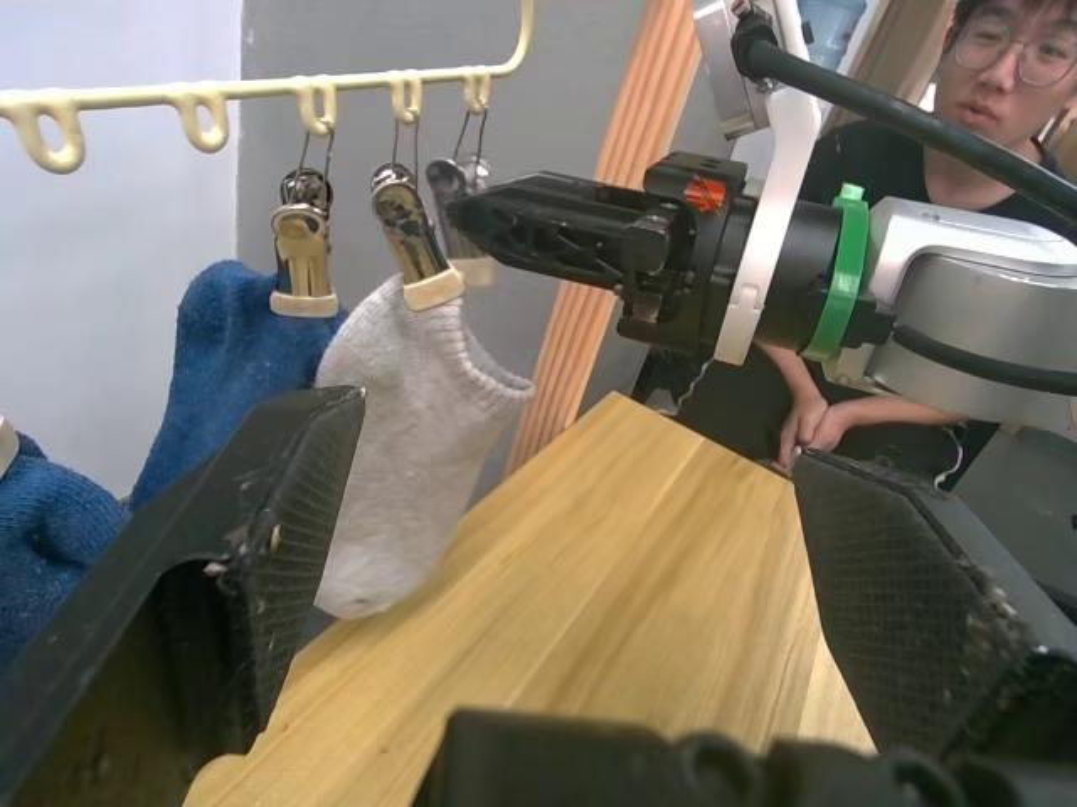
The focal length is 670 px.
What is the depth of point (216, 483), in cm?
6.9
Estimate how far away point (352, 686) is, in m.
0.342
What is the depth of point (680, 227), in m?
0.196
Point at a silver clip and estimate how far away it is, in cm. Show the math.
Position in the image: (305, 293)
Endpoints: (272, 225), (326, 223)
Size in the image = √((326 - 272)² + (225 - 223)²) = 54 px
True size ≈ 1.6 cm
Depth = focal length × true size / size in the image = 670 × 1.6 / 54 = 19.9 cm
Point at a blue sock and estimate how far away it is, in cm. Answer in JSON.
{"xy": [244, 353], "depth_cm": 22.5}
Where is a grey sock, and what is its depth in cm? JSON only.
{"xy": [443, 399], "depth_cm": 24.9}
